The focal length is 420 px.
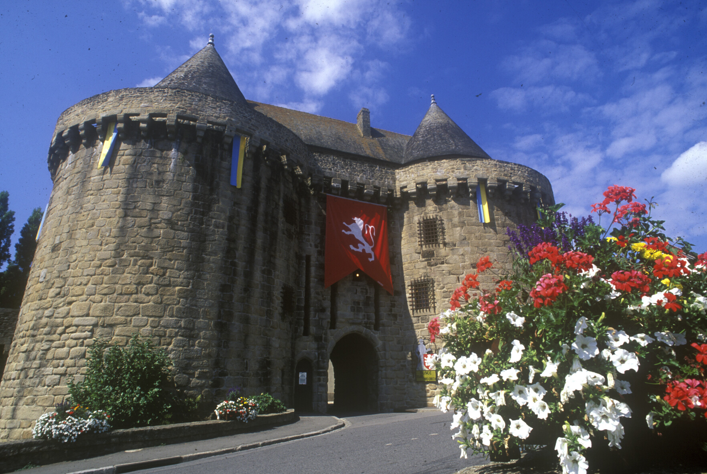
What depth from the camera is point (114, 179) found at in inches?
465

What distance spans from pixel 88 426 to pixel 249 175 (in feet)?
26.3

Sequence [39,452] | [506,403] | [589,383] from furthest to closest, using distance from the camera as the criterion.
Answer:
[39,452] → [506,403] → [589,383]

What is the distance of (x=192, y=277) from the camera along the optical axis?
11.2 m

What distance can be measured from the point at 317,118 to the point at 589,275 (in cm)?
2016

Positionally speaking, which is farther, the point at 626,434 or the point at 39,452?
the point at 39,452

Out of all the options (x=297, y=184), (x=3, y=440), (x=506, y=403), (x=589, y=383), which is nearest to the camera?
(x=589, y=383)

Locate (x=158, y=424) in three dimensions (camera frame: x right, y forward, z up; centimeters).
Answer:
(-423, 905, -408)

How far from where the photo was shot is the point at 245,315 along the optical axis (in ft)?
39.1

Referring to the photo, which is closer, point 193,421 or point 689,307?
point 689,307

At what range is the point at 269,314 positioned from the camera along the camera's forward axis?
12805 millimetres

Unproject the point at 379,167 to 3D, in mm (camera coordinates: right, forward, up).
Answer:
(1123, 18078, 3030)

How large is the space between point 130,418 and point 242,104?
9530mm

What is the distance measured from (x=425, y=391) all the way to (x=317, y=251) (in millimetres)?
6528

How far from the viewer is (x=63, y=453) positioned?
717 centimetres

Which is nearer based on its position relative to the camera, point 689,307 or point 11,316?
point 689,307

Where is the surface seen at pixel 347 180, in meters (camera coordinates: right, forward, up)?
(-0.24, 16.91, 2.30)

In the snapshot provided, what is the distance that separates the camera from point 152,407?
30.0 ft

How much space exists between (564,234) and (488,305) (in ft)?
6.85

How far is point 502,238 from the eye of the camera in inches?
657

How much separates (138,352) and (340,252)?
7.88m

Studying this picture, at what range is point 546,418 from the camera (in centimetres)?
320

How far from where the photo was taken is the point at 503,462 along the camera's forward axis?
4.30m
